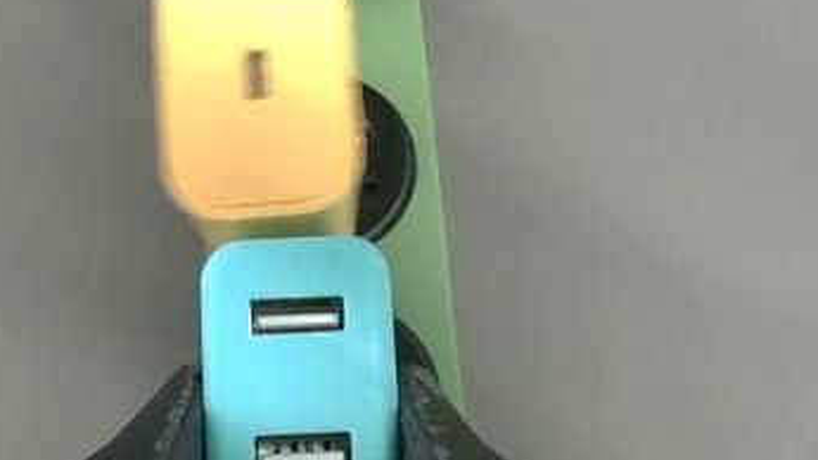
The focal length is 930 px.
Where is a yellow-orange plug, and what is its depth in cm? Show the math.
Location: (257, 79)
Edge pixels: (158, 100), (356, 82)
Size in the image = √((356 - 158)² + (100 - 82)²) = 199 px
Real size ≈ 2.9 cm
Depth = focal length · real size / size in the image = 930 · 2.9 / 199 = 13.6 cm
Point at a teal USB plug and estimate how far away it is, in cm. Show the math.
Location: (299, 352)
Edge pixels: (202, 392), (396, 384)
Size in the image = √((396 - 202)² + (392 - 384)²) = 194 px
Real size ≈ 2.7 cm
Depth = focal length · real size / size in the image = 930 · 2.7 / 194 = 12.9 cm
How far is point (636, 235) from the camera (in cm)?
20.5
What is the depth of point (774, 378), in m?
0.20
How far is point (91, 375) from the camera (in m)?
0.20
